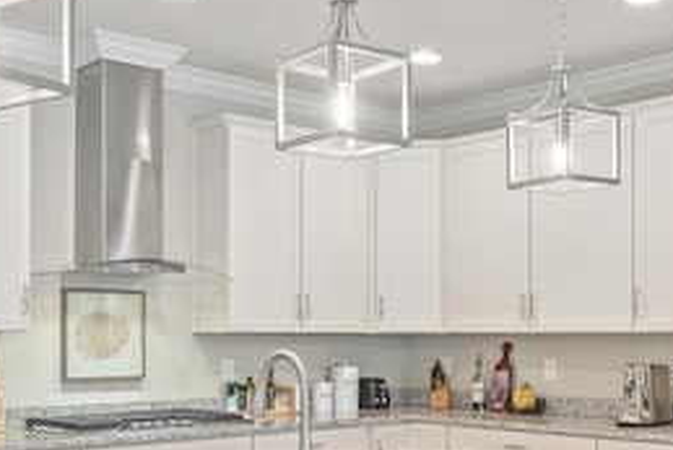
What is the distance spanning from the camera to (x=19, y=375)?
461cm

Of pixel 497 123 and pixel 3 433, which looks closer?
pixel 3 433

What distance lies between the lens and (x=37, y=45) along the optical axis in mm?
3592

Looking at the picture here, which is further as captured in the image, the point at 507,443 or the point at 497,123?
the point at 497,123

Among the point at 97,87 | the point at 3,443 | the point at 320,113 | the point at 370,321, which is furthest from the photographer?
the point at 370,321

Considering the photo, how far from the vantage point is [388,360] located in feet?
20.3

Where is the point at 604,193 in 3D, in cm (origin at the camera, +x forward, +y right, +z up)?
(502, 129, 14)

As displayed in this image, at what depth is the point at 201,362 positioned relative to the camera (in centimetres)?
531

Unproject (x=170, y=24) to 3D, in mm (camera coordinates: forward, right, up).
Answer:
(4559, -713, 849)

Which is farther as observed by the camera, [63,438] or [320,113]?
[63,438]

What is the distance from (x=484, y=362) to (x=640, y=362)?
99 cm

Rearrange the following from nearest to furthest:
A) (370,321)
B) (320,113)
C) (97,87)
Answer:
1. (320,113)
2. (97,87)
3. (370,321)

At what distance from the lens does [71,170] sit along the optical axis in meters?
4.76

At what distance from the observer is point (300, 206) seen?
5.38 m

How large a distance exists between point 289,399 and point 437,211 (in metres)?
1.32

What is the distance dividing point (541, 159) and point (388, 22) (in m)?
1.17

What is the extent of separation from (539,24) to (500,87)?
110 centimetres

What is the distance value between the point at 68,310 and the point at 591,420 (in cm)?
263

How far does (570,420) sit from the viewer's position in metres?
5.16

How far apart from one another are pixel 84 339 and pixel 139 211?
0.69m

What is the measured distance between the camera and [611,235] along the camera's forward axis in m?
4.96

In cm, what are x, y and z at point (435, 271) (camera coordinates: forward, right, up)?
(570, 54, -26)

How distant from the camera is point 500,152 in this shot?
5.46 metres
